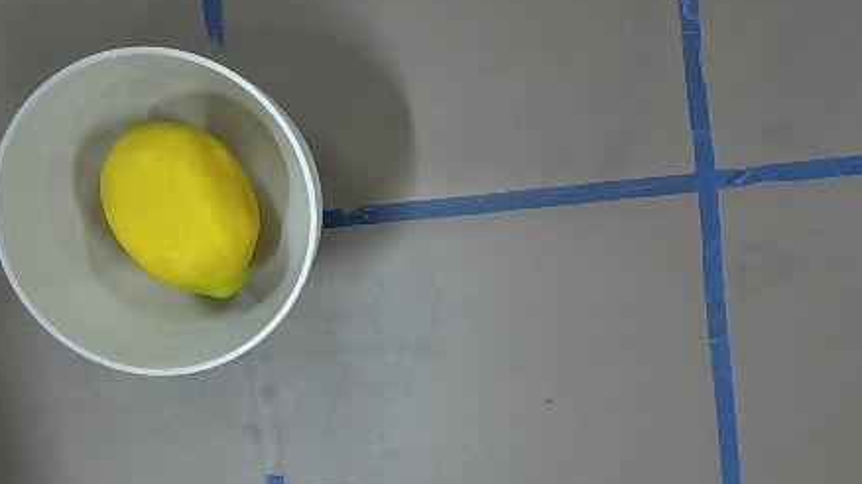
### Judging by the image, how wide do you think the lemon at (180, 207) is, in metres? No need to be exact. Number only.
0.08

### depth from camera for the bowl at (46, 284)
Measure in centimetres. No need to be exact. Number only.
43

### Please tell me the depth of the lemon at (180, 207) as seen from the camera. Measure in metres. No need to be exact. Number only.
0.43

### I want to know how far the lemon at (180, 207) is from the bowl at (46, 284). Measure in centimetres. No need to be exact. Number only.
7

